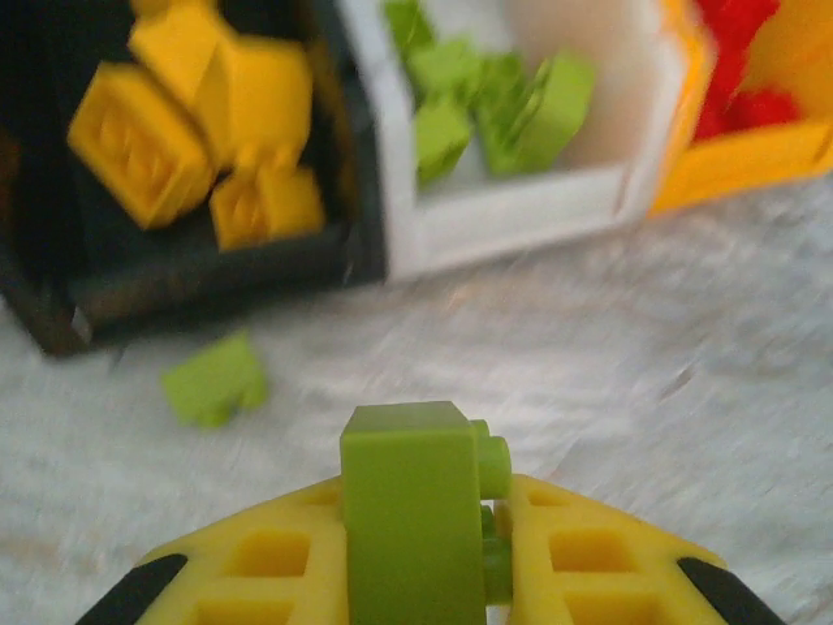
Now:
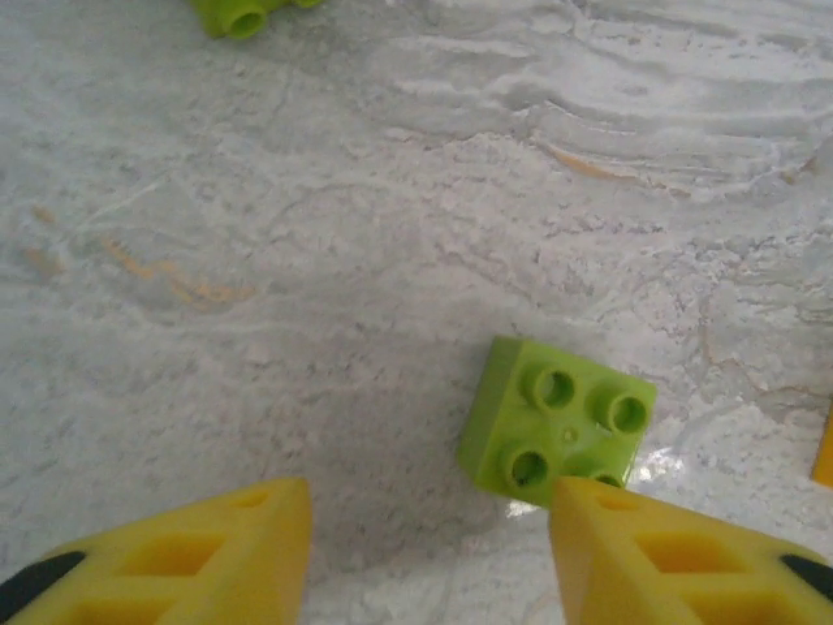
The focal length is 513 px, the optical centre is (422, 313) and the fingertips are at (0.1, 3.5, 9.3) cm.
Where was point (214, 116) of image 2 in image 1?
[197, 470]
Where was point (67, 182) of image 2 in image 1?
[109, 514]
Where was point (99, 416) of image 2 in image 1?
out of view
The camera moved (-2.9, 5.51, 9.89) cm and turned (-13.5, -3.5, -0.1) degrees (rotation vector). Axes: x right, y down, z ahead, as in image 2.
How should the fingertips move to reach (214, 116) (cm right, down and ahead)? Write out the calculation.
In image 1: (197, 470)
Lens distortion: small
Without the rotation = (197, 470) rotated by (13.5, 3.5, 0.1) degrees = (242, 342)
Shift in y = 342 - 116 = 226 px
Pixels from centre = 342 - 313 = 29 px
Depth = (focal length * move down - pixels from centre * move ahead) / shift = (513 * 5.51 - 29 * 9.89) / 226 = (2826.63 - 286.81) / 226 = 2539.82 / 226 = 11.2 cm
Right of the camera = (x - centre x) * depth / focal length = (214 - 422) * 11.2 / 513 = -4.5 cm
Down from the camera = (y - centre y) * depth / focal length = (116 - 313) * 11.2 / 513 = -4.3 cm
Offset = (right, down, depth) - fingertips = (-4.5, -4.3, 11.2) - (0.1, 3.5, 9.3) = (-4.6, -7.8, 1.9) cm
Would closing now pinch that exact spot? no
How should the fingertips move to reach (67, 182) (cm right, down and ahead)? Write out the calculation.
In image 1: (109, 514)
Lens distortion: small
Without the rotation = (109, 514) rotated by (13.5, 3.5, 0.1) degrees = (167, 379)
Shift in y = 379 - 182 = 197 px
Pixels from centre = 379 - 313 = 66 px
Depth = (focal length * move down - pixels from centre * move ahead) / shift = (513 * 5.51 - 66 * 9.89) / 197 = (2826.63 - 652.74) / 197 = 2173.89 / 197 = 11.0 cm
Right of the camera = (x - centre x) * depth / focal length = (67 - 422) * 11.0 / 513 = -7.6 cm
Down from the camera = (y - centre y) * depth / focal length = (182 - 313) * 11.0 / 513 = -2.8 cm
Offset = (right, down, depth) - fingertips = (-7.6, -2.8, 11.0) - (0.1, 3.5, 9.3) = (-7.7, -6.3, 1.7) cm
Would closing now pinch that exact spot? no
